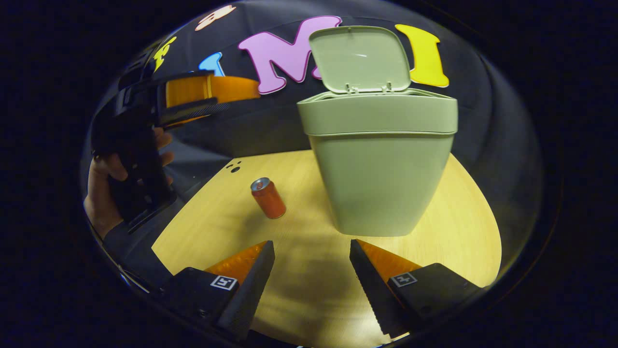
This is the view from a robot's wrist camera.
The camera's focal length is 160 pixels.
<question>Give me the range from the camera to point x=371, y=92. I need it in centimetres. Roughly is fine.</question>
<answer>26 centimetres</answer>
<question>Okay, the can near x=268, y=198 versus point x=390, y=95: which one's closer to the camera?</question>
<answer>point x=390, y=95</answer>
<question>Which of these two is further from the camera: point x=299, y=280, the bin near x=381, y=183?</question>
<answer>point x=299, y=280</answer>
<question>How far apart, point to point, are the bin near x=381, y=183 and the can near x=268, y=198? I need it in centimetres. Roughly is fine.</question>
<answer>26 centimetres</answer>
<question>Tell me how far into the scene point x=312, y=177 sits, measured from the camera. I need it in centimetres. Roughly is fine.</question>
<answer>53 centimetres</answer>
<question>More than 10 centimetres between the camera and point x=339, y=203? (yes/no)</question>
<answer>yes</answer>
